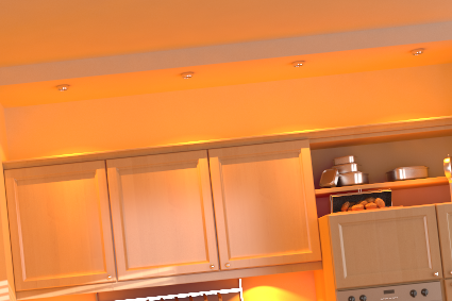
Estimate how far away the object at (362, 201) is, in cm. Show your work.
Opposite edges: (330, 204), (392, 199)
True size ≈ 35.7 cm
Size in pixels = √((392 − 330)² + (204 − 199)²) = 62 px
Focal length ≈ 940 px
Distance = focal length × true size / size in pixels = 940 × 35.7 / 62 = 541.3 cm
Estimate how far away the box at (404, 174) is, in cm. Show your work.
Opposite edges: (385, 175), (428, 170)
True size ≈ 25.8 cm
Size in pixels = √((428 − 385)² + (175 − 170)²) = 43 px
Distance = focal length × true size / size in pixels = 940 × 25.8 / 43 = 564.0 cm
